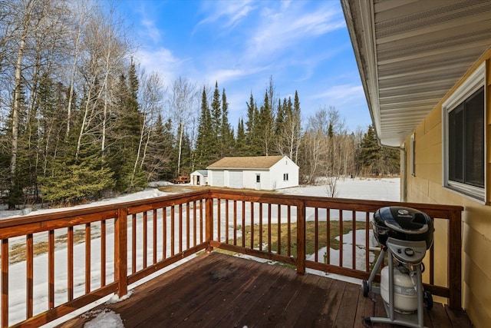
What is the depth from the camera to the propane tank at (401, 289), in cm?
180.5
